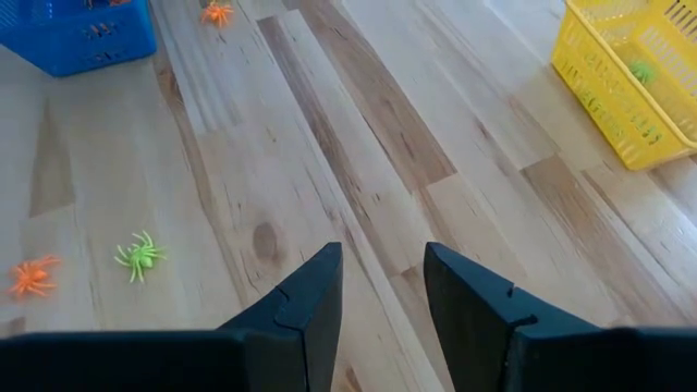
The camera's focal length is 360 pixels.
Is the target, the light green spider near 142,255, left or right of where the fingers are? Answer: left
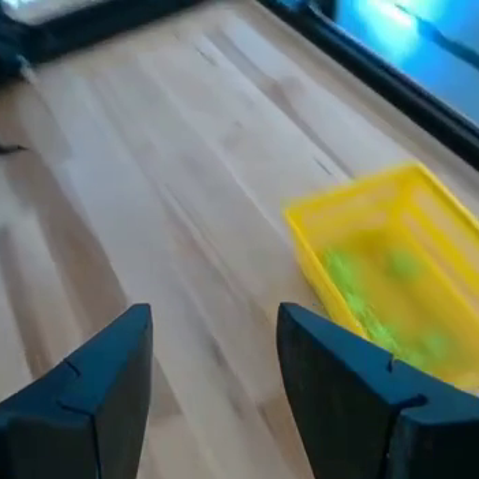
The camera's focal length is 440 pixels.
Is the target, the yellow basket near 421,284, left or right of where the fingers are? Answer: right
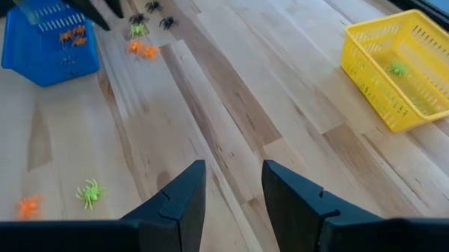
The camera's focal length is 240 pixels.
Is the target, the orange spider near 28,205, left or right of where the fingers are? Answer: left
